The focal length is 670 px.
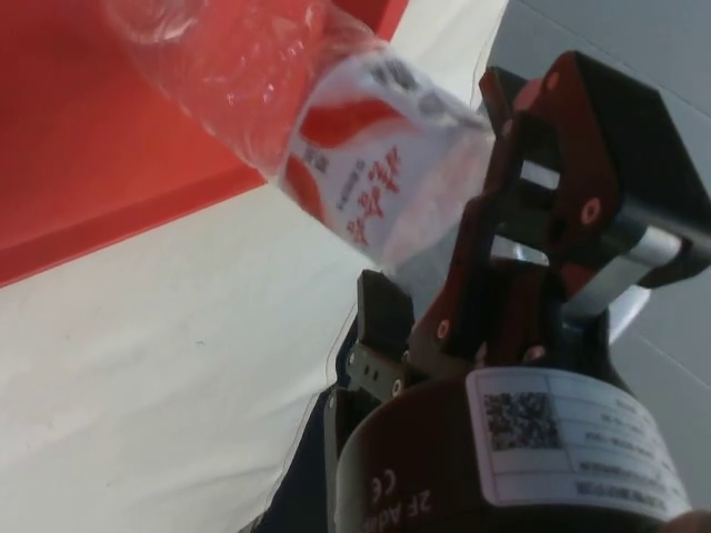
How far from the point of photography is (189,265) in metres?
0.45

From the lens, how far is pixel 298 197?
24.2 cm

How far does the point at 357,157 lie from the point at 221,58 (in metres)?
0.07

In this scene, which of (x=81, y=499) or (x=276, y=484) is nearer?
(x=81, y=499)

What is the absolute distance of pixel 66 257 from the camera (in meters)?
0.33

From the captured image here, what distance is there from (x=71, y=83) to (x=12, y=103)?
0.03 meters

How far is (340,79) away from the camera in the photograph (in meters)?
0.22

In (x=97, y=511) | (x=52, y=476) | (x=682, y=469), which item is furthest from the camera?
(x=682, y=469)

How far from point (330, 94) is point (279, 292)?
0.39 m

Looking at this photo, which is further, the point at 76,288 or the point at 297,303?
the point at 297,303

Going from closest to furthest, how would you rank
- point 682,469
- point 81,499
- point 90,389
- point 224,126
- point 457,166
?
point 457,166 → point 224,126 → point 90,389 → point 81,499 → point 682,469

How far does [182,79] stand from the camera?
10.22 inches

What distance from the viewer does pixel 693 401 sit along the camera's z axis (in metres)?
1.12

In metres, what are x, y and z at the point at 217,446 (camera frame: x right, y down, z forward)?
(-0.153, 0.183, 0.737)

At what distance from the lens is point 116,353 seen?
45.3cm

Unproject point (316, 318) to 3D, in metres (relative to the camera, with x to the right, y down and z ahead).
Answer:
(-0.044, 0.042, 0.719)

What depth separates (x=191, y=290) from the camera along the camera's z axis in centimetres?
47.6

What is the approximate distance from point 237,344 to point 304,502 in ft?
2.14

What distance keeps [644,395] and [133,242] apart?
103.8 centimetres

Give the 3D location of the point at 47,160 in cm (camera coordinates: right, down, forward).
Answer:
(-13.6, -5.2, 30.0)

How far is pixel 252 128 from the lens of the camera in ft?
0.79

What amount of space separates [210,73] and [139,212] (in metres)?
0.14
